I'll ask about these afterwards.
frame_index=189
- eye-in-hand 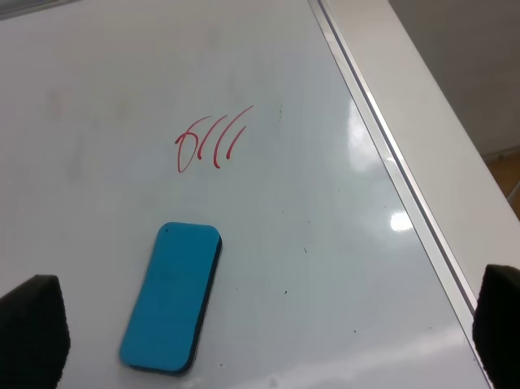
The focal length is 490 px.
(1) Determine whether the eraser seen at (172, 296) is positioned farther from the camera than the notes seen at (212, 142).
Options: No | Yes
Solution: No
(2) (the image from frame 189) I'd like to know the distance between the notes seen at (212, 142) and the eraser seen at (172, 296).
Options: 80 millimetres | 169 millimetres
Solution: 169 millimetres
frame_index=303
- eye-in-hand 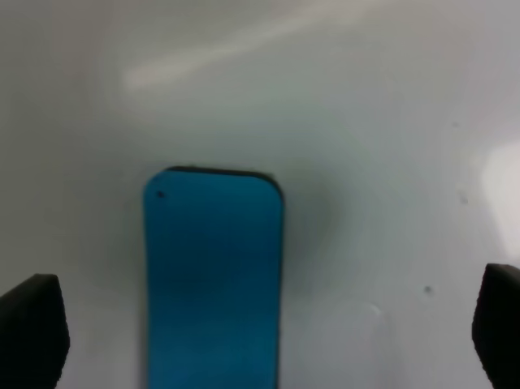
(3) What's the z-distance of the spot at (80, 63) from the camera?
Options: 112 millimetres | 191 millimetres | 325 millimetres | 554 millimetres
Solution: 191 millimetres
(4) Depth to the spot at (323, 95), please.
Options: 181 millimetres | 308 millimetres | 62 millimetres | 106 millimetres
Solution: 181 millimetres
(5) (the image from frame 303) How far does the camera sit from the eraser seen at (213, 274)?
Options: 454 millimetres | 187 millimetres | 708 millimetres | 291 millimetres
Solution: 187 millimetres
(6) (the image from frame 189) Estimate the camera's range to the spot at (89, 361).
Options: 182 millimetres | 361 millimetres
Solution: 361 millimetres
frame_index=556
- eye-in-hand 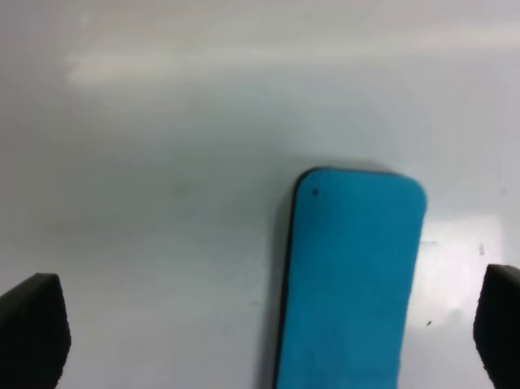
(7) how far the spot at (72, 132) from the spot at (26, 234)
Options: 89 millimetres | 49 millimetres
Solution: 49 millimetres
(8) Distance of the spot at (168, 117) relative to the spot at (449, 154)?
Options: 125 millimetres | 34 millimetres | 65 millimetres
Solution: 125 millimetres
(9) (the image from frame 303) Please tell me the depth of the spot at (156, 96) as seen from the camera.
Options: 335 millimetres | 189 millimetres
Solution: 189 millimetres
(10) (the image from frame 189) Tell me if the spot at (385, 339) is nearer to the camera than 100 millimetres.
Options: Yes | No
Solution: No
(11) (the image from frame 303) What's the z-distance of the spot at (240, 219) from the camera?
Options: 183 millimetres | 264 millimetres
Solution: 183 millimetres
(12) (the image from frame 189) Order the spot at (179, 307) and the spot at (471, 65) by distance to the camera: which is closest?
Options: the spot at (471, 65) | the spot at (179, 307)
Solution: the spot at (179, 307)
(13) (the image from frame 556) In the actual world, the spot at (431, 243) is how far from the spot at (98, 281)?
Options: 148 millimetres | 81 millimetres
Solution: 148 millimetres
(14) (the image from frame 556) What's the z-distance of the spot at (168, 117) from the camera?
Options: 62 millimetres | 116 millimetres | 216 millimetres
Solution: 216 millimetres
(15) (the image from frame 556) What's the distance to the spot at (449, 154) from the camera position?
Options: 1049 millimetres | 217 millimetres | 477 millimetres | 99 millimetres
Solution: 217 millimetres
